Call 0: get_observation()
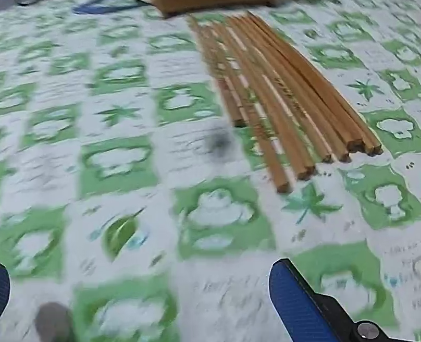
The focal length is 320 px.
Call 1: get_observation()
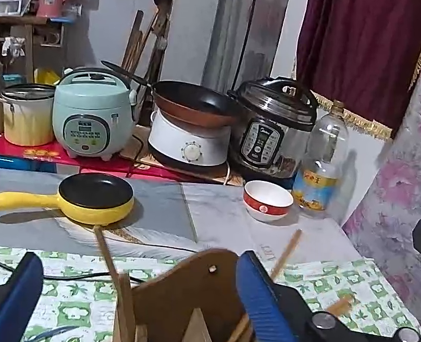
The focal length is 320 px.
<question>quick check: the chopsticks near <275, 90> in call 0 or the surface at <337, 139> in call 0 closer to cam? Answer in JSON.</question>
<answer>{"value": "surface at <337, 139> in call 0"}</answer>
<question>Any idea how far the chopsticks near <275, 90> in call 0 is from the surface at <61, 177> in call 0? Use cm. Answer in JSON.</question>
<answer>{"value_cm": 15.6}</answer>
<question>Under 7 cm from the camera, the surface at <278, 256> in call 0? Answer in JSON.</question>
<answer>{"value": false}</answer>
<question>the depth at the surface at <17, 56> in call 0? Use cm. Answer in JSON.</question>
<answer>{"value_cm": 28.8}</answer>
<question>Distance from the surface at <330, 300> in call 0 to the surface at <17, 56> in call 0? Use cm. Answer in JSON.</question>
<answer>{"value_cm": 35.5}</answer>
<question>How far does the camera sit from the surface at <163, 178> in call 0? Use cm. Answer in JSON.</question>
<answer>{"value_cm": 16.6}</answer>
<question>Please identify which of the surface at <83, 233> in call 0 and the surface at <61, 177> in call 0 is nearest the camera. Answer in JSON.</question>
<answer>{"value": "surface at <83, 233> in call 0"}</answer>
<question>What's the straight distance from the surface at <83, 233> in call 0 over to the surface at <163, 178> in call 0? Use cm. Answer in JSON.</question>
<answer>{"value_cm": 5.0}</answer>
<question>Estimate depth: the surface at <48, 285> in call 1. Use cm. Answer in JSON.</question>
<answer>{"value_cm": 38.7}</answer>
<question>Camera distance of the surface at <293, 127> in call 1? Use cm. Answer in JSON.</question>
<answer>{"value_cm": 85.7}</answer>
